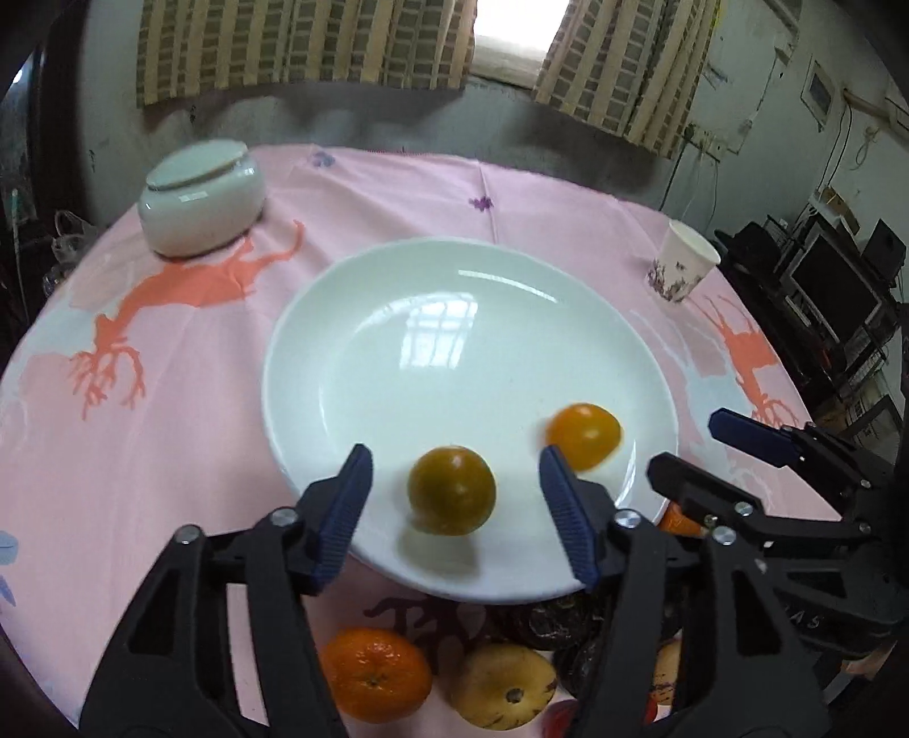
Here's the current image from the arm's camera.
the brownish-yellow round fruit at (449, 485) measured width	3.7 centimeters
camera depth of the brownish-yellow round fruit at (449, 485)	13.4 centimeters
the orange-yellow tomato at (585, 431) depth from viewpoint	17.5 centimeters
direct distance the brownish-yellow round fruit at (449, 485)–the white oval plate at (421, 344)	11.7 centimeters
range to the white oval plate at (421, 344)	23.2 centimeters
